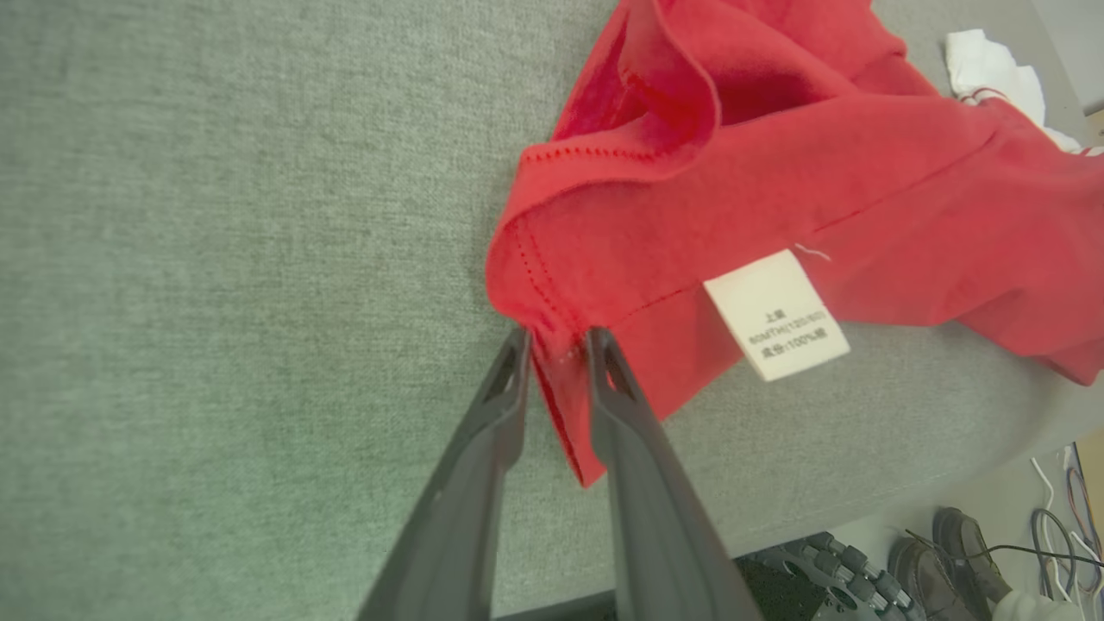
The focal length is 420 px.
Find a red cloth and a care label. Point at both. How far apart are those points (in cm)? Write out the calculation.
Red cloth: at (756, 136), depth ≈ 10.9 cm
Care label: at (780, 322), depth ≈ 11.2 cm
Offset across the image ≈ 5.0 cm
Depth offset = 11.2 - 10.9 = 0.3 cm
Straight-line distance = sqrt(offset across the image^2 + depth offset^2) = sqrt(5.0^2 + 0.3^2) = 5.0 cm
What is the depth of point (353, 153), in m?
0.103
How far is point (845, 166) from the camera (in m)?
0.117
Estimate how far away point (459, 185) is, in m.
0.112
